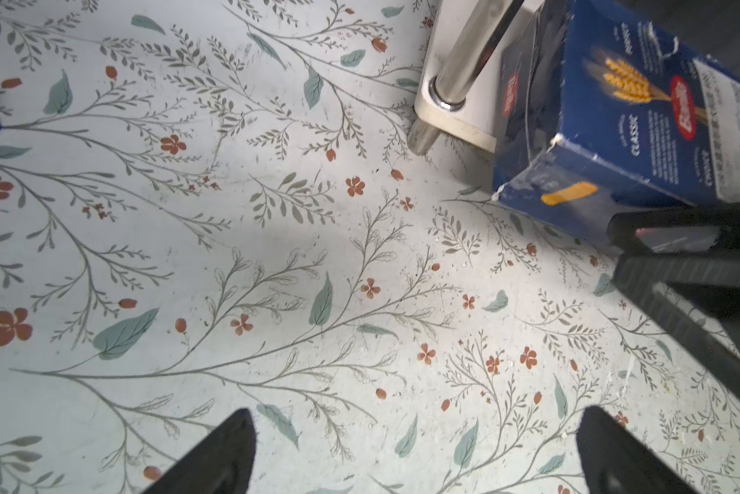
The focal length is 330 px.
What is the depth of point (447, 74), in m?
0.228
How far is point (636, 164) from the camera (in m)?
0.191
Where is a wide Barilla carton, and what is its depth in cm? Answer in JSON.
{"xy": [637, 127], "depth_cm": 20.1}
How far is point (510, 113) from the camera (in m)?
0.239
